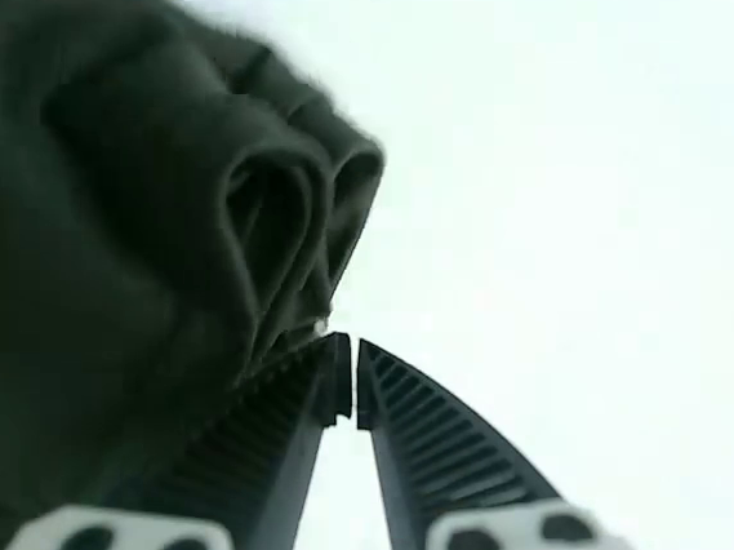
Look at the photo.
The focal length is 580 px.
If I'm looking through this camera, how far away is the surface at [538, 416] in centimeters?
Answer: 18.2
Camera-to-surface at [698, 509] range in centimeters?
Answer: 20.1
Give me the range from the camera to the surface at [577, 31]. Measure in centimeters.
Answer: 17.2
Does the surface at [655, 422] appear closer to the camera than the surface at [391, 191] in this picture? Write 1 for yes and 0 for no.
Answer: 0
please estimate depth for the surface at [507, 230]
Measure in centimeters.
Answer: 17.2
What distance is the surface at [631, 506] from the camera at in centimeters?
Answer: 19.4
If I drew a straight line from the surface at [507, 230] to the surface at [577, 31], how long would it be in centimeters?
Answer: 6.2
